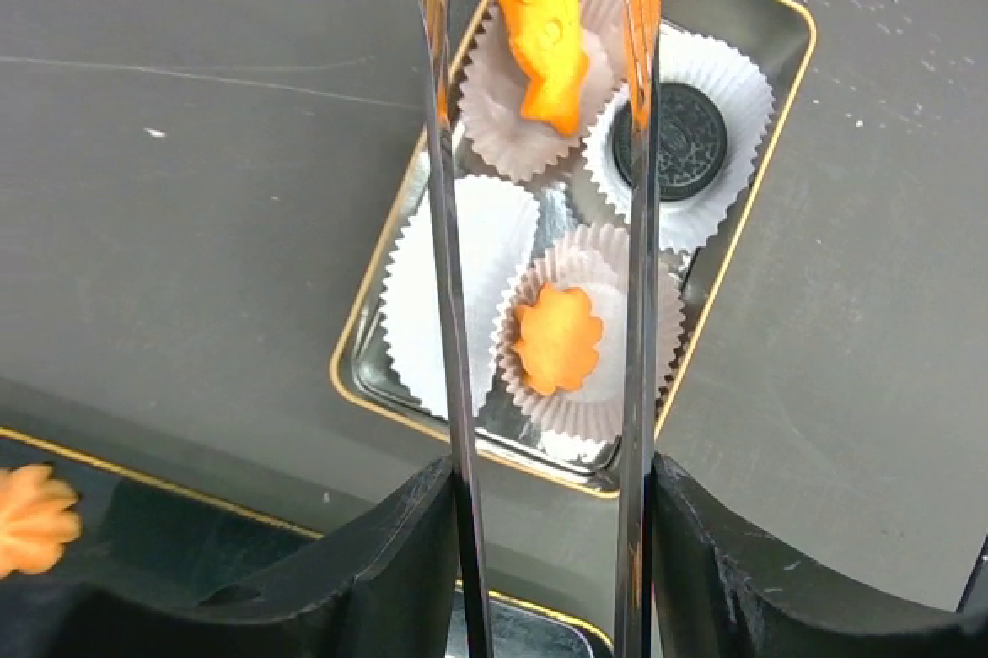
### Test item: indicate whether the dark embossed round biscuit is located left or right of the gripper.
right

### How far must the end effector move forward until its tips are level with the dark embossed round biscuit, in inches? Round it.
6

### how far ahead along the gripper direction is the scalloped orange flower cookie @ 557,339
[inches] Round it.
4

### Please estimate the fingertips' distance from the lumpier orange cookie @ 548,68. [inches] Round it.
7

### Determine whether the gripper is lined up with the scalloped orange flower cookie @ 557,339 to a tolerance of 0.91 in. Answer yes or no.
No

